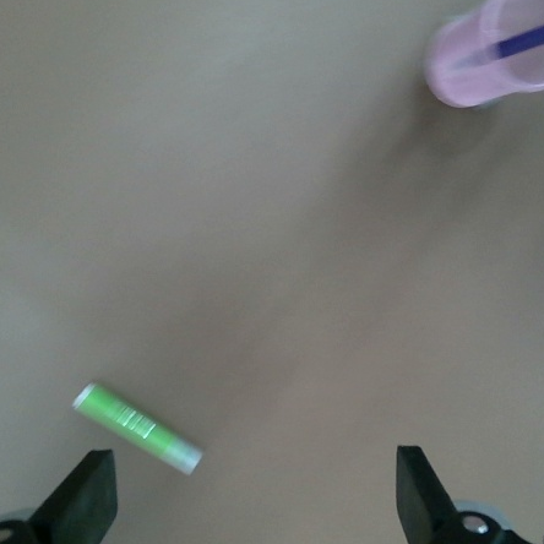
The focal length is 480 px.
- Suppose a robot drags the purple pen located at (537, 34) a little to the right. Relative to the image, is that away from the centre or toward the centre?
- away from the centre
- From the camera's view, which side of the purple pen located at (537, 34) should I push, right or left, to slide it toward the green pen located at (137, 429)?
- right
